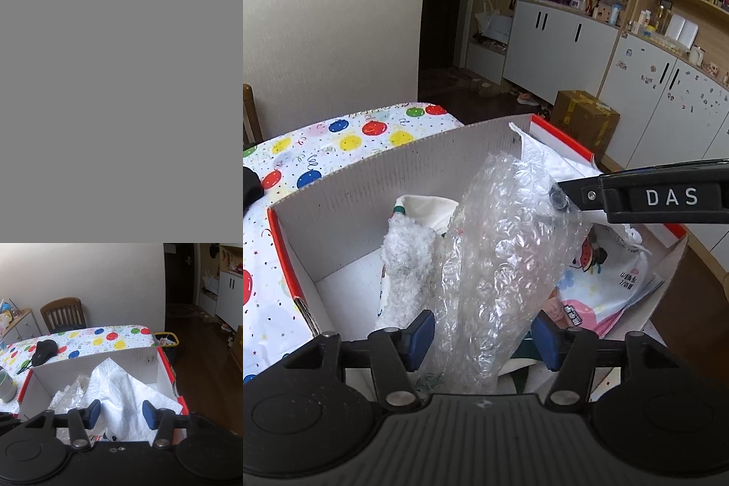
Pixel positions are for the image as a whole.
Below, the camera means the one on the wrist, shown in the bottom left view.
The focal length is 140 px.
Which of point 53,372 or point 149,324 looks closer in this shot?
point 53,372

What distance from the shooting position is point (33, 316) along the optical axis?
1147 mm

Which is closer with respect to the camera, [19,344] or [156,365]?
[156,365]

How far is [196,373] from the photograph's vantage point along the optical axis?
124.3cm

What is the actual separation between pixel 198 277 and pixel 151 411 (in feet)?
9.80

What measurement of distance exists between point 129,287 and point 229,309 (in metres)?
1.58

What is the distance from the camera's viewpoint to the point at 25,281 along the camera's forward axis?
35.13 inches

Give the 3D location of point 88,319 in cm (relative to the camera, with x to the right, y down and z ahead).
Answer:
(-30.5, -42.0, 123.4)

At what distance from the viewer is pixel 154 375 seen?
303mm

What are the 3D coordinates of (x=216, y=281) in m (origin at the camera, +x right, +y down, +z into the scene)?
(1.647, -1.474, 1.681)

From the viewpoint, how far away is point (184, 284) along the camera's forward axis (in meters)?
2.26

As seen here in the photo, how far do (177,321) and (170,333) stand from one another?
945mm

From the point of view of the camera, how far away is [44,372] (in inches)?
10.59

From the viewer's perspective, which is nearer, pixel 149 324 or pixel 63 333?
pixel 63 333

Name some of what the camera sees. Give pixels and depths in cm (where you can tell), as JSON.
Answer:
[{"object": "mug", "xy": [3, 386], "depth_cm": 29.5}, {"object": "paper towel", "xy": [121, 388]}, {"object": "tabletop", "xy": [87, 340], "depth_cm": 50.5}]

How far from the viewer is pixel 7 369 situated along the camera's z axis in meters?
0.46

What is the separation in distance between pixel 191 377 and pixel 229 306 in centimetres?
137.3

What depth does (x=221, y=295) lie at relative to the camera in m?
1.58
